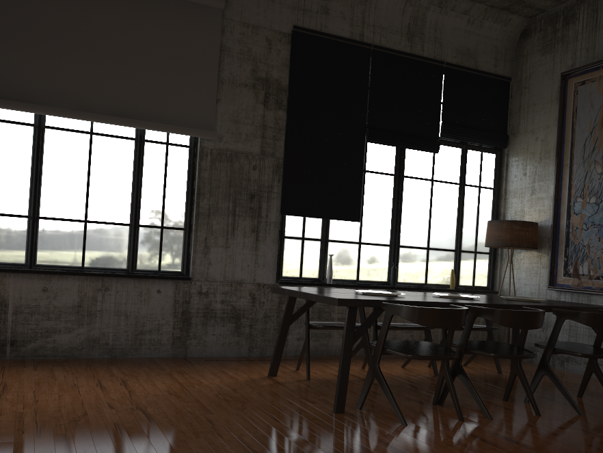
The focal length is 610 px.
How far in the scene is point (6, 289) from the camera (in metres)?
6.72

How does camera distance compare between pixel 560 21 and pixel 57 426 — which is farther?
pixel 560 21

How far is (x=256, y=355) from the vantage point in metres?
7.89

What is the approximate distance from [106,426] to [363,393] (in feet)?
7.21

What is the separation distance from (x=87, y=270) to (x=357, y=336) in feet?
11.5

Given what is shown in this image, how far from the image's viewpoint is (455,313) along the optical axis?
5.05 m

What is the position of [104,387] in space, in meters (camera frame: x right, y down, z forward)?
(-1.85, 1.51, 5.63)

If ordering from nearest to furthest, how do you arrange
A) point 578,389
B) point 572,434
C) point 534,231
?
point 572,434, point 578,389, point 534,231

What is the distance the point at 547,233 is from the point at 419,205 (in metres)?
1.89

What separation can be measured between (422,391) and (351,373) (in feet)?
3.40

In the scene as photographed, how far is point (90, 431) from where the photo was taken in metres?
4.27

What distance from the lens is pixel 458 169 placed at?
9.42 meters

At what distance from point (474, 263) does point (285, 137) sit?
3672 millimetres

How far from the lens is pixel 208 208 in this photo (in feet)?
25.2

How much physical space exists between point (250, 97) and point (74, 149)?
7.46 ft

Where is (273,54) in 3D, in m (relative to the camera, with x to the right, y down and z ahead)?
(-0.37, -2.25, 8.08)

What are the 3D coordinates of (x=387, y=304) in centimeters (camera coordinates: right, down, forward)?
(74, 68, 521)

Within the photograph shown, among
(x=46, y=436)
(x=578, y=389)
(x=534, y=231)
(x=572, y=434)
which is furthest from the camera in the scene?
(x=534, y=231)

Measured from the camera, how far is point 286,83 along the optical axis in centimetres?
815

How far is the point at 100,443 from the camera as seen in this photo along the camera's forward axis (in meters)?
4.02

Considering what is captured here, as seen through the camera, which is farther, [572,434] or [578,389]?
[578,389]

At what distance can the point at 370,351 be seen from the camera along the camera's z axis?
276 inches

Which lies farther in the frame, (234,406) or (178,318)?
(178,318)
